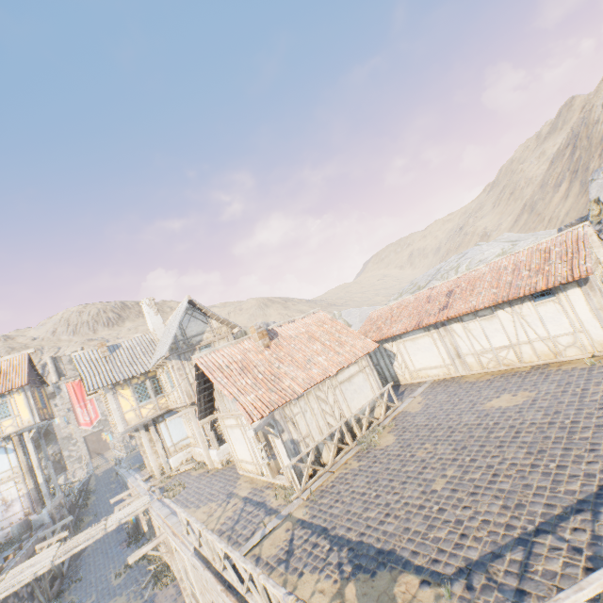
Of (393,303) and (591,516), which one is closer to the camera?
(591,516)

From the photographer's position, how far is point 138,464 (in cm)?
2786

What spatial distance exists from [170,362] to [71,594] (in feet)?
47.7

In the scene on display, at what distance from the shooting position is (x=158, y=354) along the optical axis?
18844 millimetres

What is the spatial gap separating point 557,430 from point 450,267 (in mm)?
23521

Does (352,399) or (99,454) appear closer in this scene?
(352,399)

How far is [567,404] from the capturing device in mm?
8930

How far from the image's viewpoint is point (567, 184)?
47.7 meters

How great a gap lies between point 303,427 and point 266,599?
5.75 meters

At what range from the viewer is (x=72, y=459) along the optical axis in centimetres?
4903

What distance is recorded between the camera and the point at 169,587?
1417 cm

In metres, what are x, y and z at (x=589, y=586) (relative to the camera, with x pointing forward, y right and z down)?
(3.32, 3.17, 3.14)

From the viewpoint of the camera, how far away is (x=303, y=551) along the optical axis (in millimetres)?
7656

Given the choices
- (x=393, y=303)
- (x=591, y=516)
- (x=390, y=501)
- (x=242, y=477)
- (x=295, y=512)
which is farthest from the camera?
(x=393, y=303)

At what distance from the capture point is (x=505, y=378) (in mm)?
12523

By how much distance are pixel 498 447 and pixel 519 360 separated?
19.9 ft

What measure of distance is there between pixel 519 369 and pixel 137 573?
22198mm

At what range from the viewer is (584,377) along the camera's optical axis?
999 centimetres

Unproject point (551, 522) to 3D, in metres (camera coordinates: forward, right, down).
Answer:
(5.61, 4.65, 4.11)

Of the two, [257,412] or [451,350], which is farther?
[451,350]

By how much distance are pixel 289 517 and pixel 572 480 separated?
24.3 feet

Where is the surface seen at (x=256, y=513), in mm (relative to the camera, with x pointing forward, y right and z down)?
(10461, -1553, 7372)

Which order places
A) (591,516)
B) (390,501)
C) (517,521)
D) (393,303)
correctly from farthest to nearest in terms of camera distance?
(393,303)
(390,501)
(517,521)
(591,516)
